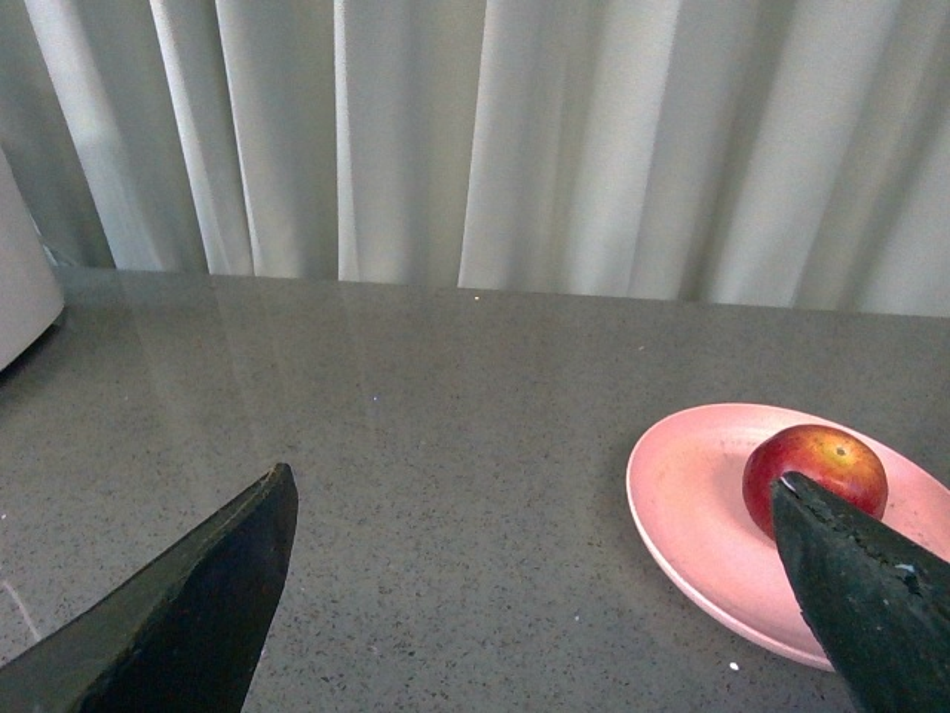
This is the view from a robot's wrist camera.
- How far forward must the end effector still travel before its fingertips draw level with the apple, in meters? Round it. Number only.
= 0.21
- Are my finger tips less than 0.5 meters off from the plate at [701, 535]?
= yes
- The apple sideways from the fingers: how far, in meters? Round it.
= right 0.21
